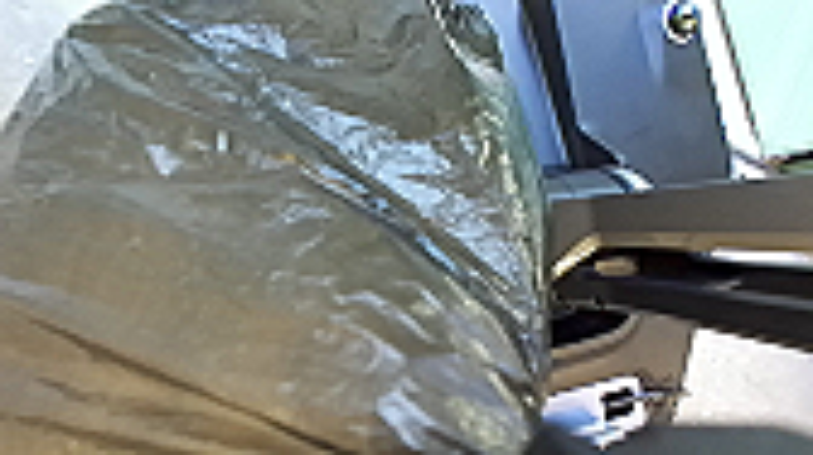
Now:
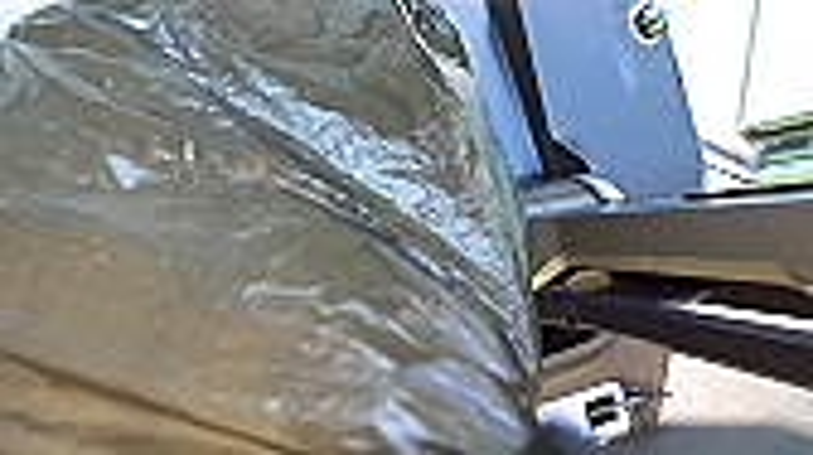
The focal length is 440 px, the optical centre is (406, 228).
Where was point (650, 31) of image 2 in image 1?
[683, 28]
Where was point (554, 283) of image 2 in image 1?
[583, 264]
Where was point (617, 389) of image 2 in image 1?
[635, 384]
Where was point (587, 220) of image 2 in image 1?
[623, 199]
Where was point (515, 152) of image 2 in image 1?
[542, 142]
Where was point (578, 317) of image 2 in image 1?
[607, 297]
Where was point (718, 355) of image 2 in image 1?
[756, 331]
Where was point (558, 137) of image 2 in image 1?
[587, 131]
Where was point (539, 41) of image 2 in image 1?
[572, 35]
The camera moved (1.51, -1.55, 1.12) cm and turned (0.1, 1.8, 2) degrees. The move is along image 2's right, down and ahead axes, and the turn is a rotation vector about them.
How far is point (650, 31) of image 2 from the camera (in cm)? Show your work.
In image 1: (683, 28)
Lens distortion: small
Without the rotation = (683, 28) rotated by (-0.1, -1.8, -2) degrees = (657, 24)
Parallax in x = 657 - 650 = 7 px, too small to triangulate
Depth: about 56.2 cm
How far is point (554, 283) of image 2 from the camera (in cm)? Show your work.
In image 1: (583, 264)
Lens distortion: small
Without the rotation = (583, 264) rotated by (-0.1, -1.8, -2) degrees = (568, 258)
Parallax in y = 258 - 283 = -25 px
Pixels from centre = 258 - 228 = 30 px
Depth = (focal length * move down - pixels from centre * move ahead) / parallax = (440 * (-1.55) - 30 * 1.12) / (-25) = (-682 - 33.6) / (-25) = -715.6 / (-25) = 28.6 cm
